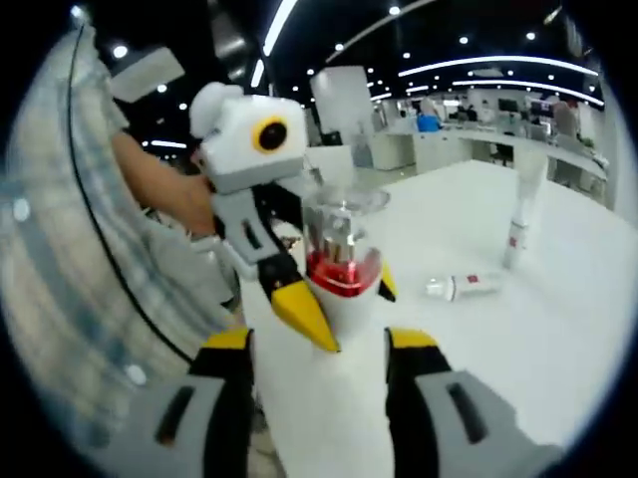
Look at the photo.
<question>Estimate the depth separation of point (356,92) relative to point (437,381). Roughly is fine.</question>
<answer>149in</answer>
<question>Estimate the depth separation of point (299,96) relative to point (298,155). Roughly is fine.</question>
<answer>174in</answer>
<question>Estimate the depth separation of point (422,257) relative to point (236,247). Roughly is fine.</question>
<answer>8in</answer>
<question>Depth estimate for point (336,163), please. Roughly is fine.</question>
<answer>80in</answer>
